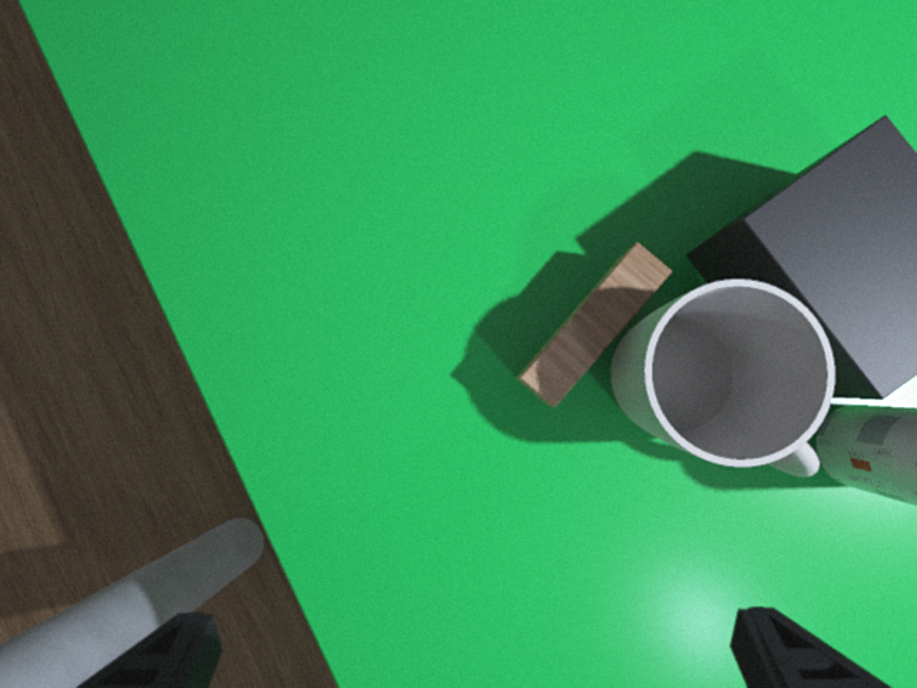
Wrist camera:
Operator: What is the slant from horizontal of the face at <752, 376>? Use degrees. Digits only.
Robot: 86
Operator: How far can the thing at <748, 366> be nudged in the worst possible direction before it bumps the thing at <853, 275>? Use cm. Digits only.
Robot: 0.9
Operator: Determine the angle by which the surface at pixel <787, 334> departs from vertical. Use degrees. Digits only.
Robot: 1
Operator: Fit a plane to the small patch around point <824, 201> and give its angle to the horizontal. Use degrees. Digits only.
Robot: 0
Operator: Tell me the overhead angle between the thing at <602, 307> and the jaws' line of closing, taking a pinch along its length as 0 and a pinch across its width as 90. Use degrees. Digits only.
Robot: 48
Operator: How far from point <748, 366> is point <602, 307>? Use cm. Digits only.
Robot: 10.3
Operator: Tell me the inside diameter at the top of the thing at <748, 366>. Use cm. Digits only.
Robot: 8.4
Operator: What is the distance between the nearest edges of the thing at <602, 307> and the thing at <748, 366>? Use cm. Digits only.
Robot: 0.6
